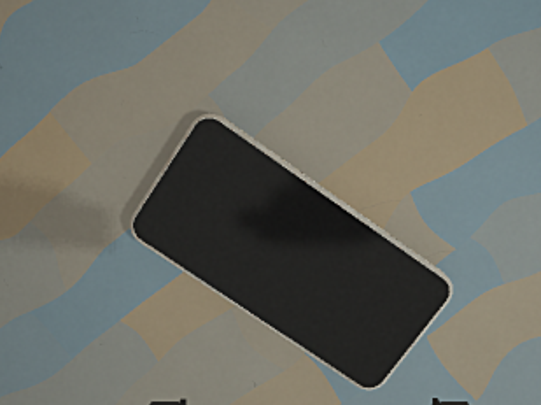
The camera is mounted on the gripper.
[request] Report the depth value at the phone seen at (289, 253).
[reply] 21.7 cm.
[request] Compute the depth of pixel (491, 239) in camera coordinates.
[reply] 21.5 cm.
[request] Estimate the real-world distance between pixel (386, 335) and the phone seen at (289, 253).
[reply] 6.1 cm.
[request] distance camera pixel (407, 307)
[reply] 21.6 cm.
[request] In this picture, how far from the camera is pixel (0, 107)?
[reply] 22.9 cm.
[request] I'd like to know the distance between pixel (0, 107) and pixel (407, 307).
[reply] 20.8 cm.
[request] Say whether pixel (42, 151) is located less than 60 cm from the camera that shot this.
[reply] Yes.
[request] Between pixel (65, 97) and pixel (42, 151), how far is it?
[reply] 2.8 cm.
